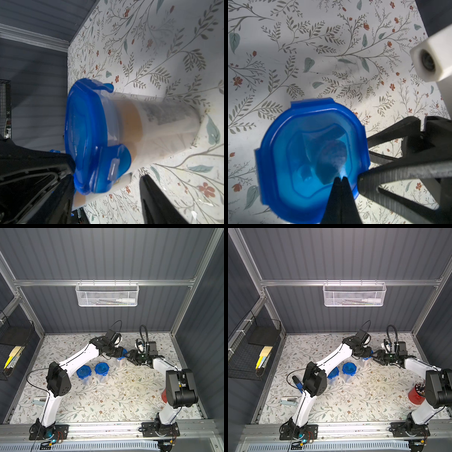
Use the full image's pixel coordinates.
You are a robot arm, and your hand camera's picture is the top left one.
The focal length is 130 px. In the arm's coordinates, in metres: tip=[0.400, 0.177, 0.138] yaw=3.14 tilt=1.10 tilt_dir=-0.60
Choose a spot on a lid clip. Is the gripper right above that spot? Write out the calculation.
Lid clip: at (117, 161)
Spot straight below the gripper: (196, 155)
Gap right in the image ≈ 0.013 m (measured parallel to the ground, though from here the point appears left of the landing spot)
Gap up in the image ≈ 0.018 m (measured parallel to the ground, though from here the point appears below the landing spot)
Image right, in the arm's axes = (cos(yaw), sin(yaw)) = (cos(3.14), sin(3.14)) = (-1.000, 0.002)
Image up, in the arm's axes = (-sin(yaw), cos(yaw)) = (-0.002, -1.000)
Move = gap right × image right + gap up × image up = 0.013 × (-1.000, 0.002) + 0.018 × (-0.002, -1.000) = (-0.013, -0.018) m
New position = tip + move = (0.400, 0.177) + (-0.013, -0.018) = (0.387, 0.159) m
Length of the move = √((-0.013)² + (-0.018)²) = 0.022 m
Lined up (within 0.02 m)? 0.022 ≥ 0.02, so no
